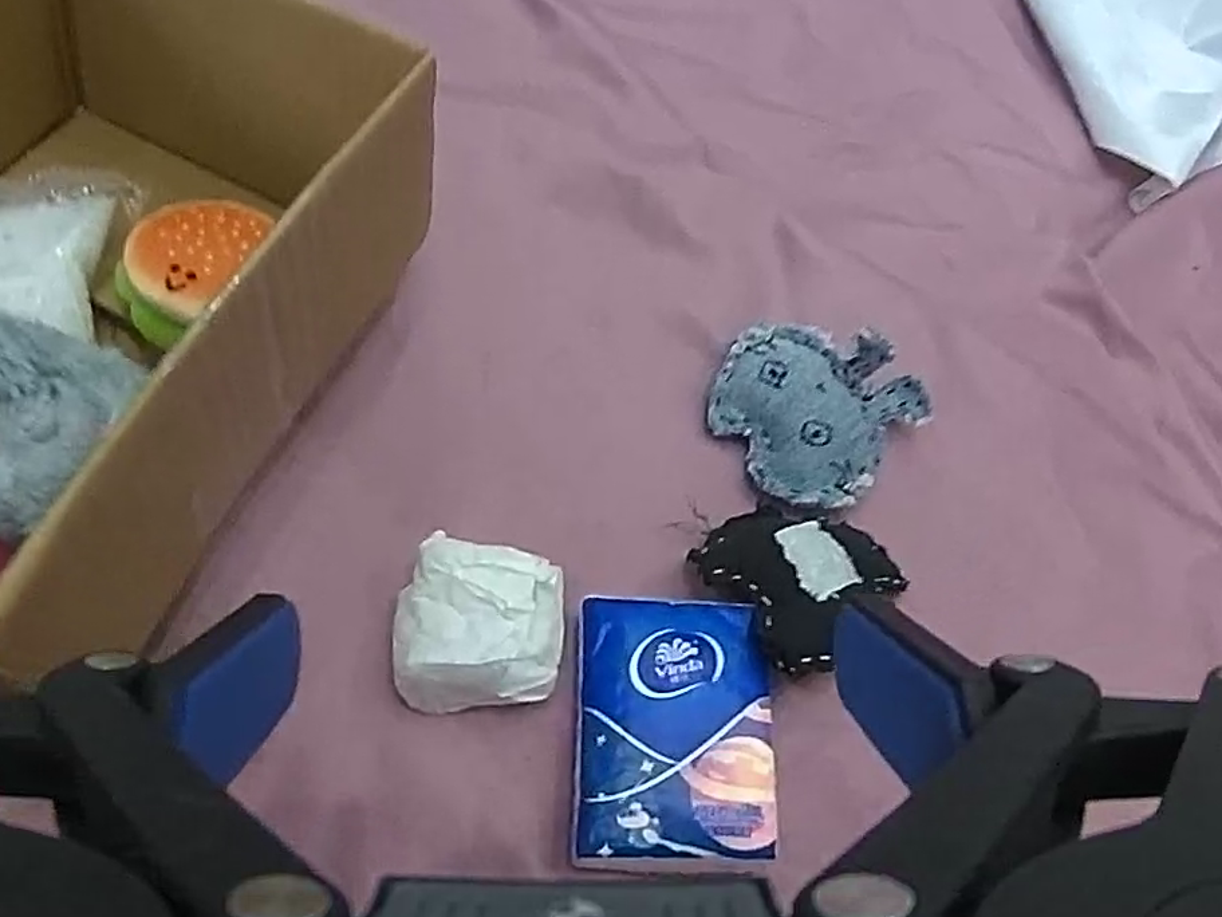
the pink bed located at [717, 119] to the black stitched cushion located at [783, 581] straight line	21 centimetres
the burger squishy located at [189, 275] to the white crumpled wad located at [473, 640] straight line	13 centimetres
the white bag located at [15, 248] to the cardboard box located at [304, 279] straight line	10 centimetres
the blue tissue pack located at [677, 734] to the denim plush located at [809, 417] straight line	11 centimetres
nearer the camera, the pink bed or the black stitched cushion	The black stitched cushion
the white crumpled wad physical width	4 centimetres
depth reading for the blue tissue pack	24 centimetres
